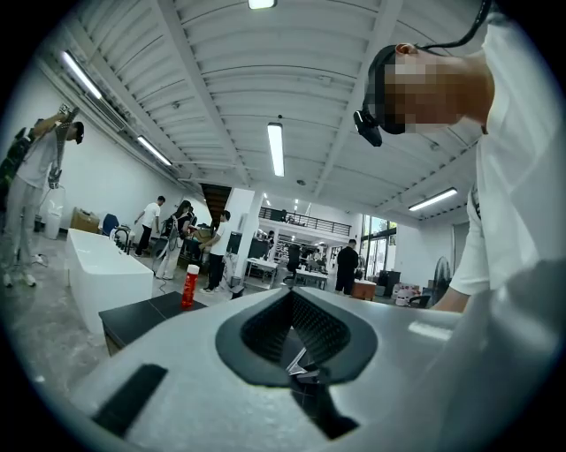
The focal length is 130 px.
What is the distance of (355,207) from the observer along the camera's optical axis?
3583 millimetres

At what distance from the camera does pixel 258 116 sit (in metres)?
1.64

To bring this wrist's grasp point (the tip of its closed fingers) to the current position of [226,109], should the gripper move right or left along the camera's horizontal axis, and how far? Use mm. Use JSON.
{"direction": "left", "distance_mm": 904}

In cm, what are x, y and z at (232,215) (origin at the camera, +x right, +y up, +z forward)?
(-168.0, 28.3, 399.8)

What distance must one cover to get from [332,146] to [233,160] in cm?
200.3

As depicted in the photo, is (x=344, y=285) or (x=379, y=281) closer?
(x=344, y=285)

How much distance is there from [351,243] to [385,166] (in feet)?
6.00

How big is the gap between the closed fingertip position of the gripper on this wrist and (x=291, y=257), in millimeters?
3870

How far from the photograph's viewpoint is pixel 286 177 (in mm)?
3220

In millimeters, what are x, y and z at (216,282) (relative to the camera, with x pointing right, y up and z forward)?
(-1393, -1151, 2376)

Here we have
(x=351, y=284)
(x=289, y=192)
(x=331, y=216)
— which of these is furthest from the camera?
(x=331, y=216)

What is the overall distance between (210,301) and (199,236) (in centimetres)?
196.3

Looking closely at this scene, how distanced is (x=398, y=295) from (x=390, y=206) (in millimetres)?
2584

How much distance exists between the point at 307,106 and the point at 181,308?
7.394 ft

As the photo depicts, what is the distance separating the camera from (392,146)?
1512mm

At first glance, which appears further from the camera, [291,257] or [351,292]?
[291,257]

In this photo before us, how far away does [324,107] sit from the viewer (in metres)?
1.31

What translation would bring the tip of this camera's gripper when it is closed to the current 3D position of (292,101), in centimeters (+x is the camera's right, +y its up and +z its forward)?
(7.3, 161.8, 121.0)

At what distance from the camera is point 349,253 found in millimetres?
2802

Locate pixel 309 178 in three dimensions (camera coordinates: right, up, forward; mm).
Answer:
(546, 1088, 3016)

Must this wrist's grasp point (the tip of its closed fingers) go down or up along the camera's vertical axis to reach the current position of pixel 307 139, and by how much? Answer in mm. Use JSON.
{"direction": "up", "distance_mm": 1432}

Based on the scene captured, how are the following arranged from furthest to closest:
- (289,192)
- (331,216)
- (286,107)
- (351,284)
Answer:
(331,216)
(289,192)
(351,284)
(286,107)

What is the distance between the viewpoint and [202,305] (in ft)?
1.99

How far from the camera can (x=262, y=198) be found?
12.072ft

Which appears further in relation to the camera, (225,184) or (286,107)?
(225,184)

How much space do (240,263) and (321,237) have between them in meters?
3.60

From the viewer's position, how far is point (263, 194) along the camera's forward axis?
12.181ft
